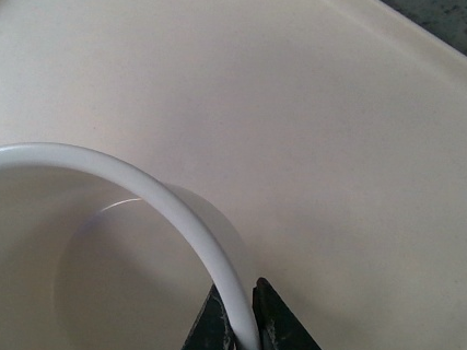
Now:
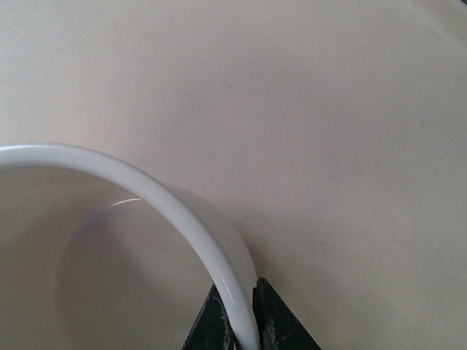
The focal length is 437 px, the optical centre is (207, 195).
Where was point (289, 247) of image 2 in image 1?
[256, 236]
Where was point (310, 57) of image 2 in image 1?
[256, 65]
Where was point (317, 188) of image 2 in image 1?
[276, 180]
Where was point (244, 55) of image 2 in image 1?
[198, 70]
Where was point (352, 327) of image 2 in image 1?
[321, 301]
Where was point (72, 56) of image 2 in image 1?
[48, 91]
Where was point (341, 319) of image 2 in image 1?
[311, 295]
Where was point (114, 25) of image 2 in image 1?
[82, 59]
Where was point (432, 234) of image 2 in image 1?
[383, 208]
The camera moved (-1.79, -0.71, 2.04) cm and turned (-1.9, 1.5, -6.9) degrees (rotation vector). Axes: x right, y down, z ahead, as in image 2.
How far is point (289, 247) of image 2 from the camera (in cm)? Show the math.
Same point in image 1: (256, 236)
Lens distortion: small
Corrected for the turn = (256, 236) rotated by (1.9, -1.5, 6.9) degrees = (240, 226)
Parallax in x = 240 - 289 = -49 px
Pixels from centre = 240 - 207 = 33 px
Depth = (focal length × move right - pixels from centre × move ahead) / parallax = (437 × (-1.79) - 33 × 2.04) / (-49) = (-782.23 - 67.32) / (-49) = -849.55 / (-49) = 17.3 cm
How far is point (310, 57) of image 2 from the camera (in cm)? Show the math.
Same point in image 1: (256, 65)
Lens distortion: small
Corrected for the turn = (256, 65) rotated by (1.9, -1.5, 6.9) degrees = (261, 56)
Parallax in x = 261 - 310 = -49 px
Pixels from centre = 261 - 207 = 54 px
Depth = (focal length × move right - pixels from centre × move ahead) / parallax = (437 × (-1.79) - 54 × 2.04) / (-49) = (-782.23 - 110.16) / (-49) = -892.39 / (-49) = 18.2 cm
